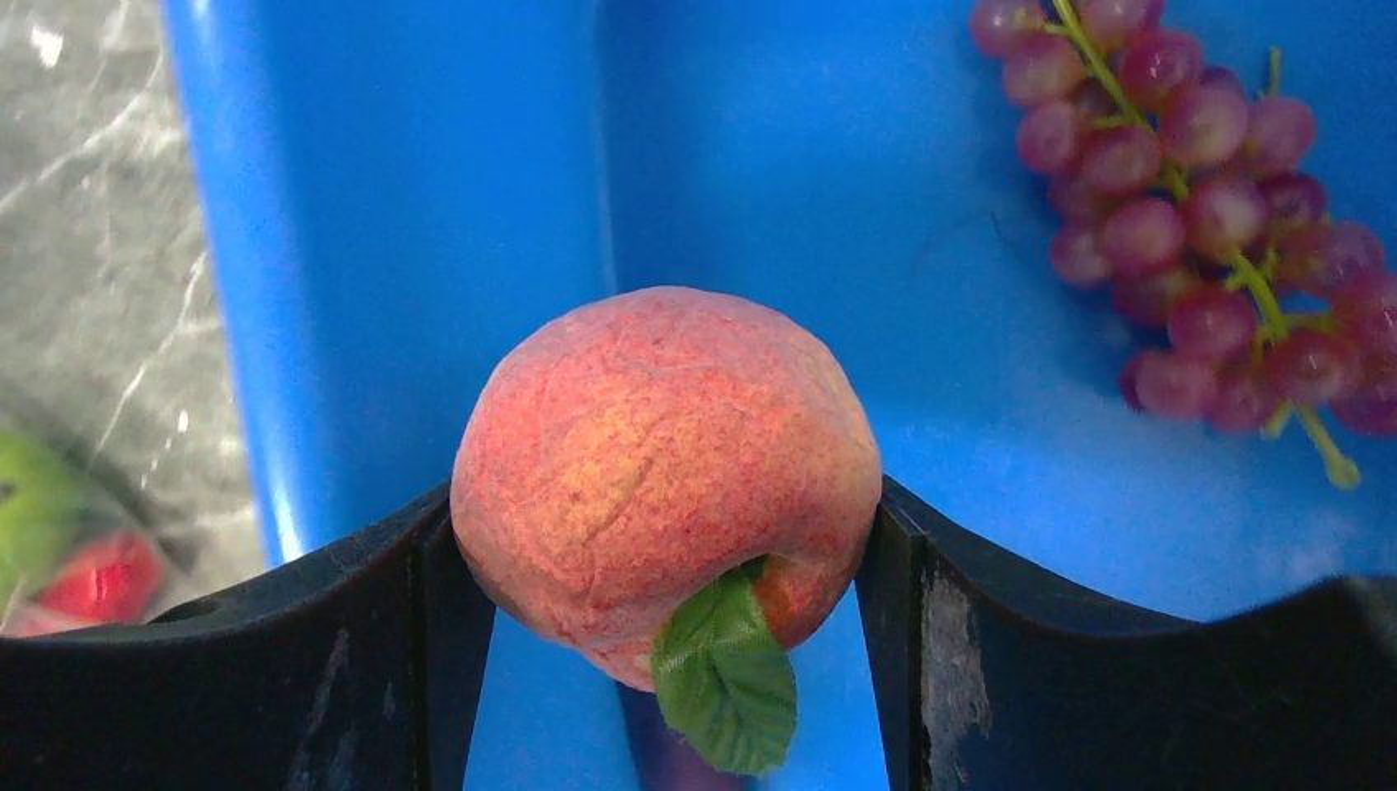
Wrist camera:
Could you tell me whether the pink-red plastic peach near (x=659, y=419) would fit into a gap 5 centimetres wide?
a. Yes b. No
-> b
Next, the distance between the pink-red plastic peach near (x=659, y=419) and the blue bin near (x=412, y=249).
a. 7 centimetres b. 5 centimetres
-> a
Need to know the nearer one: the grapes near (x=1186, y=183) or the blue bin near (x=412, y=249).
a. the blue bin b. the grapes
-> a
